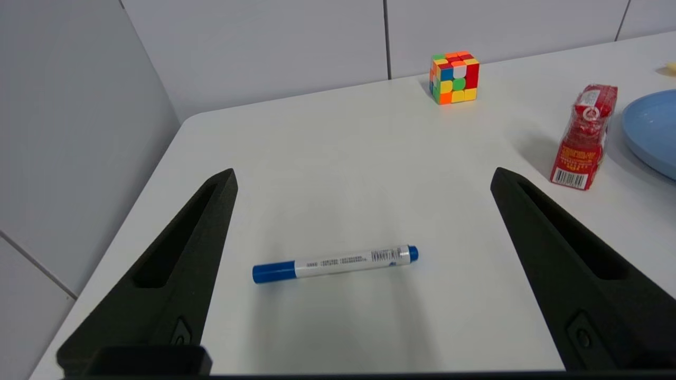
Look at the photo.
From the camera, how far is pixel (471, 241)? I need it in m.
0.305 m
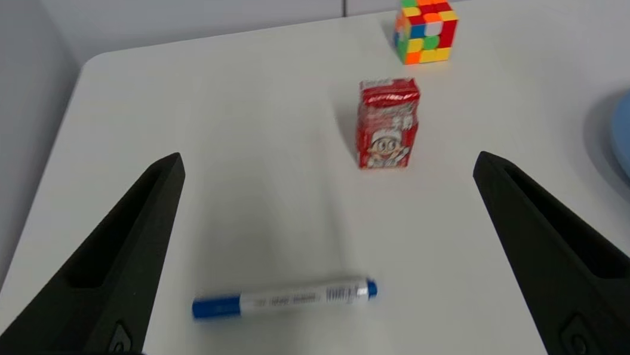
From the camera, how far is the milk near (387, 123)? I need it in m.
0.339 m
